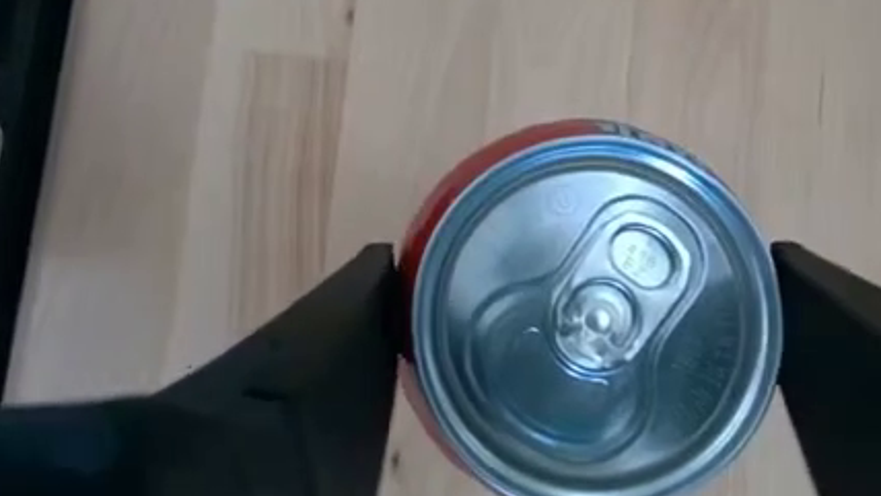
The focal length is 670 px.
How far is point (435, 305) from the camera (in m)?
0.087
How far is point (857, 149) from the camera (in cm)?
22.1
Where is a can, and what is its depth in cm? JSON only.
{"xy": [587, 262], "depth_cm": 8.9}
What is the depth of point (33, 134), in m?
0.208
